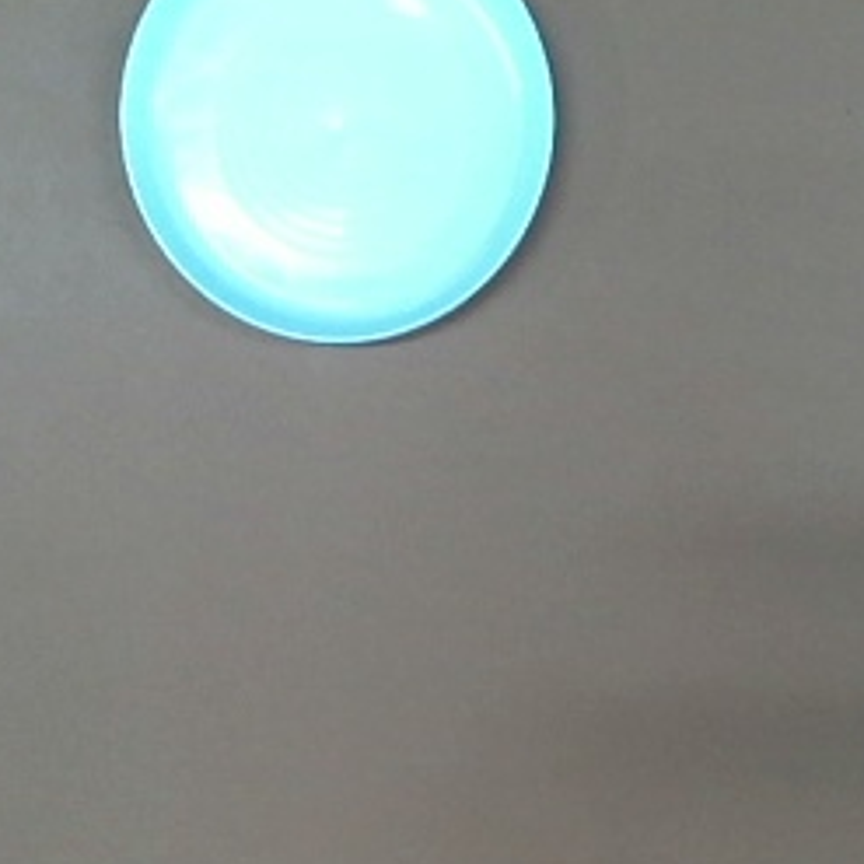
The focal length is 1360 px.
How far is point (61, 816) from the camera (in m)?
0.651
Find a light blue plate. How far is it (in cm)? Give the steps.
Position in the image: (334, 89)
Edge pixels: (120, 117), (554, 117)
Apparent size = 554 - 120 = 434 px
Real size ≈ 18.6 cm
Distance from the camera = focal length × real size / apparent size = 1360 × 18.6 / 434 = 58.3 cm
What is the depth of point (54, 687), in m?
0.640
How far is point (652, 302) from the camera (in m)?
0.605
